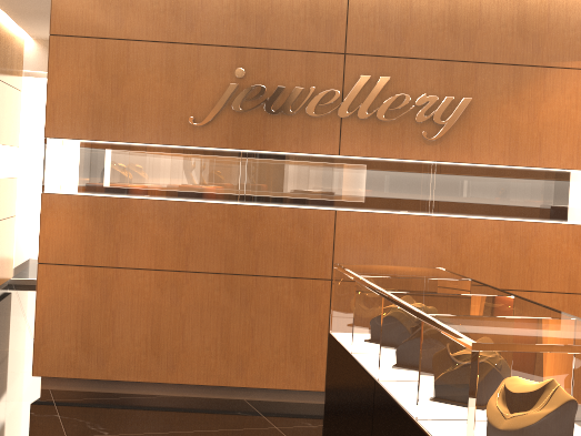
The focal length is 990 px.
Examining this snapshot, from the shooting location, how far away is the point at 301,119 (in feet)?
23.8

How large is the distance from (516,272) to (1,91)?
7.26 meters

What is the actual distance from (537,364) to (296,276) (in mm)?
4491

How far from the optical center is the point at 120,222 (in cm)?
736

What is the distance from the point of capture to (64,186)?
7380 mm

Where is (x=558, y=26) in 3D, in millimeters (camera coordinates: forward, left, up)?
(7081, -1965, 1415)

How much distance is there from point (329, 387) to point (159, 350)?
2470 mm

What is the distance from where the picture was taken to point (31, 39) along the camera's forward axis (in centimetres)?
1356

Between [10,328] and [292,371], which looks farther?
[10,328]

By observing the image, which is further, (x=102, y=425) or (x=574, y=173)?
(x=574, y=173)

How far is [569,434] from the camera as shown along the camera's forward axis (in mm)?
2867

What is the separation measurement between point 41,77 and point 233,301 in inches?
291

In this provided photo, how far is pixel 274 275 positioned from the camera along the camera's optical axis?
23.9ft

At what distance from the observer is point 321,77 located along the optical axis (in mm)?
7216

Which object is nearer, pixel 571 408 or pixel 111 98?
pixel 571 408

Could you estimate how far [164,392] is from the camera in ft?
24.4

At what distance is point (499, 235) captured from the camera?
282 inches

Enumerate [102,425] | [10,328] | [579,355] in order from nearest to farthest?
[579,355] → [102,425] → [10,328]

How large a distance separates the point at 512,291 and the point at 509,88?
4.93 feet

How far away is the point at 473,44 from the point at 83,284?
3.35 meters

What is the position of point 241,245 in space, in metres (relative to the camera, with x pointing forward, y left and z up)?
(7.30, 0.35, -0.20)

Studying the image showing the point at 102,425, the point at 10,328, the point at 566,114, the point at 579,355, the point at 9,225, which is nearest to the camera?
the point at 579,355

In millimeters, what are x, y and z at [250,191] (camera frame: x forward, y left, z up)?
(7289, 288, 196)
